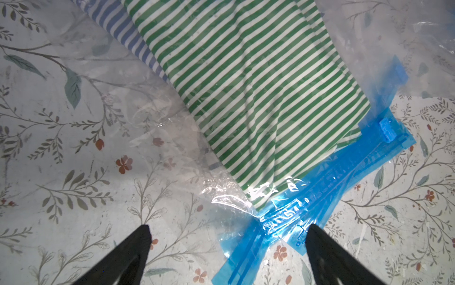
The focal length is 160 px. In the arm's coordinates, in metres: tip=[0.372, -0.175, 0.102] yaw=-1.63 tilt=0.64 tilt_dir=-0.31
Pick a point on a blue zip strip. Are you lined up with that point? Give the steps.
Blue zip strip: pixel (332, 187)
Spot straight below the gripper: (213, 202)
Offset right in the picture ≈ 0.136 m
Offset up in the picture ≈ 0.014 m
Picture right, in the arm's axes = (cos(yaw), sin(yaw)) = (cos(-1.63), sin(-1.63)) = (-0.059, -0.998)
Picture up, in the arm's axes = (-sin(yaw), cos(yaw)) = (0.998, -0.059)
Move = offset right × picture right + offset up × picture up = 0.136 × (-0.059, -0.998) + 0.014 × (0.998, -0.059) = (0.006, -0.137) m
Goal = tip + move = (0.372, -0.175) + (0.006, -0.137) = (0.378, -0.312) m
Distance to move = √(0.006² + (-0.137)²) = 0.137 m
Lined up (within 0.02 m)? 0.137 ≥ 0.02, so no
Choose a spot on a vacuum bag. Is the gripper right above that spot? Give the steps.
Vacuum bag: pixel (147, 118)
Spot straight below the gripper: (213, 202)
Offset right in the picture ≈ -0.074 m
Offset up in the picture ≈ 0.086 m
Picture right, in the arm's axes = (cos(yaw), sin(yaw)) = (cos(-1.63), sin(-1.63)) = (-0.059, -0.998)
Picture up, in the arm's axes = (-sin(yaw), cos(yaw)) = (0.998, -0.059)
Move = offset right × picture right + offset up × picture up = -0.074 × (-0.059, -0.998) + 0.086 × (0.998, -0.059) = (0.090, 0.069) m
Goal = tip + move = (0.372, -0.175) + (0.090, 0.069) = (0.462, -0.106) m
Distance to move = √(0.090² + 0.069²) = 0.113 m
Lined up (within 0.02 m)? 0.113 ≥ 0.02, so no
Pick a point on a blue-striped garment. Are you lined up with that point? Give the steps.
Blue-striped garment: pixel (128, 37)
Spot straight below the gripper: (213, 202)
Offset right in the picture ≈ -0.099 m
Offset up in the picture ≈ 0.172 m
Picture right, in the arm's axes = (cos(yaw), sin(yaw)) = (cos(-1.63), sin(-1.63)) = (-0.059, -0.998)
Picture up, in the arm's axes = (-sin(yaw), cos(yaw)) = (0.998, -0.059)
Move = offset right × picture right + offset up × picture up = -0.099 × (-0.059, -0.998) + 0.172 × (0.998, -0.059) = (0.177, 0.089) m
Goal = tip + move = (0.372, -0.175) + (0.177, 0.089) = (0.549, -0.086) m
Distance to move = √(0.177² + 0.089²) = 0.198 m
Lined up (within 0.02 m)? 0.198 ≥ 0.02, so no
